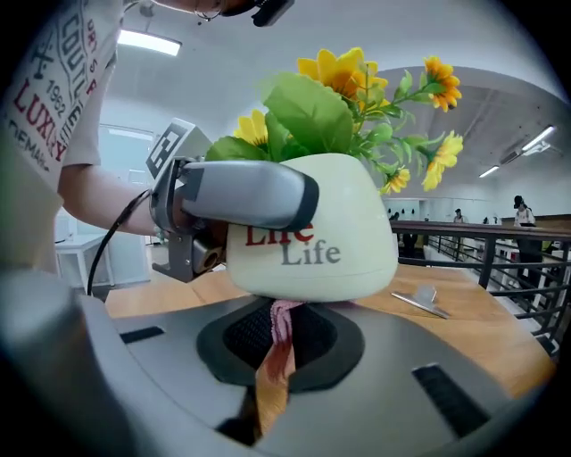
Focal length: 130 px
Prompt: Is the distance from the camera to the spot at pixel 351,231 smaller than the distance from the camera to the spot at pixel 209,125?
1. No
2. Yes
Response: 2

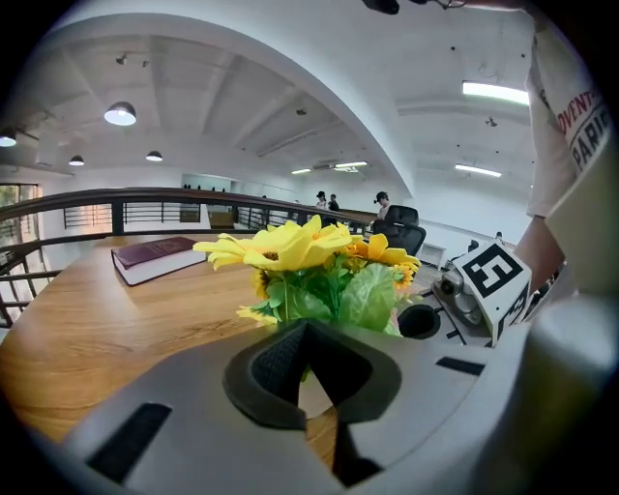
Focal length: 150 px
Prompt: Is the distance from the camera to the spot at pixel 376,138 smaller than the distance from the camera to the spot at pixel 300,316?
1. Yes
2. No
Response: 2

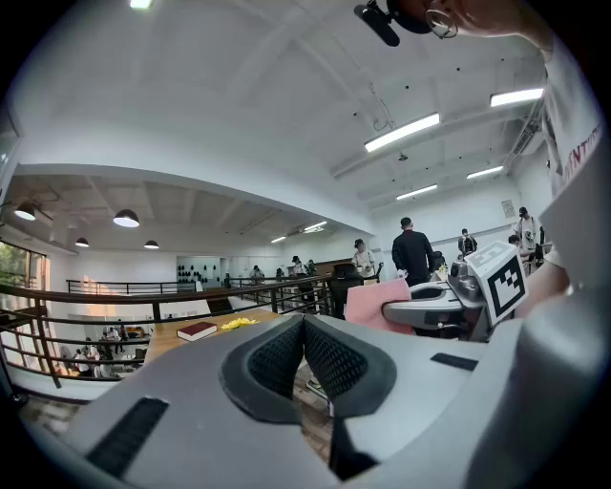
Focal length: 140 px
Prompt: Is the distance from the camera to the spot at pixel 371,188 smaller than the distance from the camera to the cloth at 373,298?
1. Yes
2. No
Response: 2

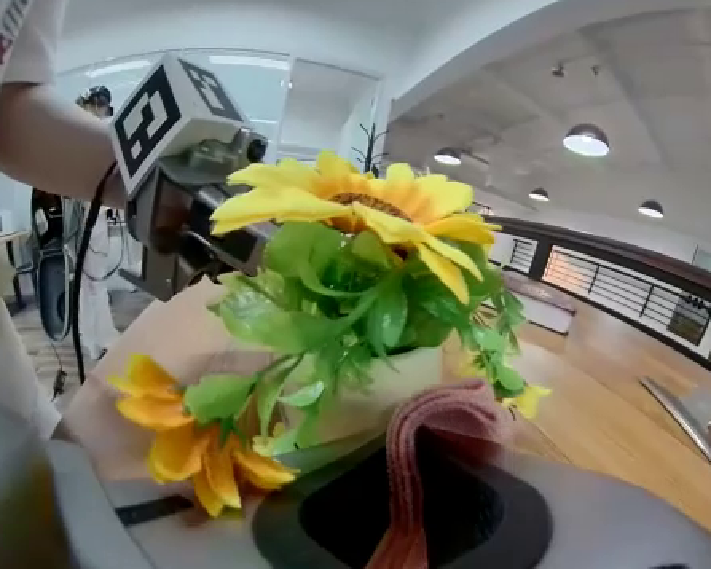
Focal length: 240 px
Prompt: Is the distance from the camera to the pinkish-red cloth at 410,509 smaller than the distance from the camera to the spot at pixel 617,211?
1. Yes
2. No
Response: 1

